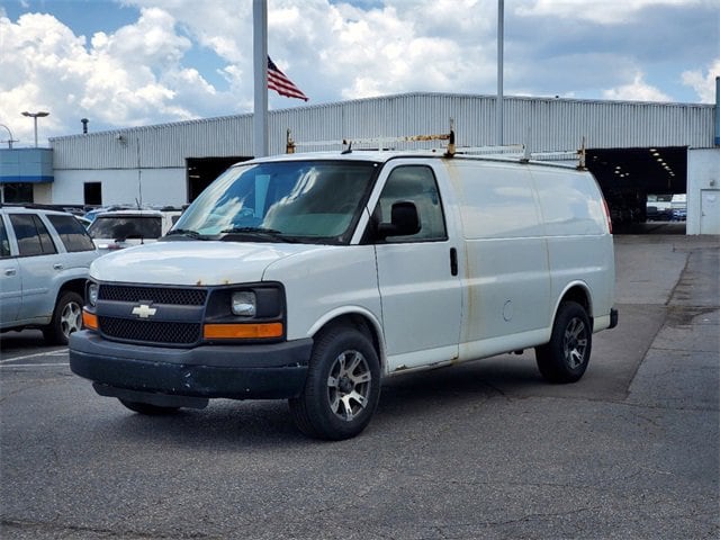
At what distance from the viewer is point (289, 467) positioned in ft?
19.6

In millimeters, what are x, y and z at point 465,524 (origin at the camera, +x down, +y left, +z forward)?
(1280, -528, 4895)

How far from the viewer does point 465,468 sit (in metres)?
5.99

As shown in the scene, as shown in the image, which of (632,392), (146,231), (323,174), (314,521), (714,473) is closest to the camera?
(314,521)

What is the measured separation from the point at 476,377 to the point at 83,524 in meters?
5.43

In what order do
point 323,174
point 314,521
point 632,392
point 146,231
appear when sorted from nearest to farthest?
point 314,521
point 323,174
point 632,392
point 146,231

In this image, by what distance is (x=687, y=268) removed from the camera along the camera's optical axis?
2555 centimetres

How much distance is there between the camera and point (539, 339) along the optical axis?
8844mm

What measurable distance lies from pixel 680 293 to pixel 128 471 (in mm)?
15873

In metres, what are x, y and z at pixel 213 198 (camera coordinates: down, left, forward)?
(-0.57, 1.18, 7.82)

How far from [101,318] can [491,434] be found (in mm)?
2866

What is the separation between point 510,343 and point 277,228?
2.50 metres

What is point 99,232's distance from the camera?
16.8 m

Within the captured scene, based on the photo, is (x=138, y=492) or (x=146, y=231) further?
(x=146, y=231)

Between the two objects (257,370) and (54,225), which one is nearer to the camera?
(257,370)

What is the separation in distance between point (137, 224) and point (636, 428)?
37.4 ft

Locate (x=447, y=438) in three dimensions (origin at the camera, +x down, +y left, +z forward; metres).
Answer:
(1.18, -0.61, 6.85)

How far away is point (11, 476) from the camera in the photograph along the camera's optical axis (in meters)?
5.77

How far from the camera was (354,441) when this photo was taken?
21.9ft

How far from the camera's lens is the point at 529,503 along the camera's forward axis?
5.27 metres

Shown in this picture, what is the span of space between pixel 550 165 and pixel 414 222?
9.45ft

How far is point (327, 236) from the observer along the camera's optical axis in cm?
691
